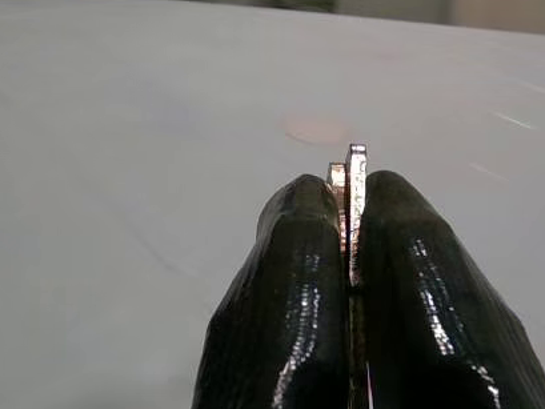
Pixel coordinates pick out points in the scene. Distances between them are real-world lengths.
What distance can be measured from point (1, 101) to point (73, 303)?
0.219 meters

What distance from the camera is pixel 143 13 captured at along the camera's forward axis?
808 mm

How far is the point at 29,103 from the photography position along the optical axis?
0.371 metres

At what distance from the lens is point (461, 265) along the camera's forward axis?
68mm

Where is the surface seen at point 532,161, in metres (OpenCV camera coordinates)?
(0.177, -0.029, 0.358)

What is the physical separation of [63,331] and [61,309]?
0.011 m

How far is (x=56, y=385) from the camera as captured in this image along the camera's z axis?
178mm

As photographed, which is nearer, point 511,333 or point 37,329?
point 511,333

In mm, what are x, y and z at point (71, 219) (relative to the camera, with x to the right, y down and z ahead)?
(-94, 6, 259)

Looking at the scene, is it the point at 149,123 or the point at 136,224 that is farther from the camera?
the point at 149,123

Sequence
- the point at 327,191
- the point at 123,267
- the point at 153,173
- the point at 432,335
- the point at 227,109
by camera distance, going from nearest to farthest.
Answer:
1. the point at 432,335
2. the point at 327,191
3. the point at 123,267
4. the point at 153,173
5. the point at 227,109

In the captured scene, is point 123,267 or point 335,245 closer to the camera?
point 335,245

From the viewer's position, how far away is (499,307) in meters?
0.066

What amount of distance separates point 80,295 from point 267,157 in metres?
0.148

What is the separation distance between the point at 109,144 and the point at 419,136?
0.684ft

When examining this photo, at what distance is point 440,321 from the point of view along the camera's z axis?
0.203 feet

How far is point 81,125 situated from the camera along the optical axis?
347 mm

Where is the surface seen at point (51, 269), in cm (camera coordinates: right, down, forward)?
(-9.0, 2.6, 22.6)

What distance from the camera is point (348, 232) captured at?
0.087m

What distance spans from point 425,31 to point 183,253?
2.076 ft

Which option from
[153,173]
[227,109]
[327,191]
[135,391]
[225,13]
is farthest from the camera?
[225,13]

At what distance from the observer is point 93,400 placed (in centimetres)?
17.5

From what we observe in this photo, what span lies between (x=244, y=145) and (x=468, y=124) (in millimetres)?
185
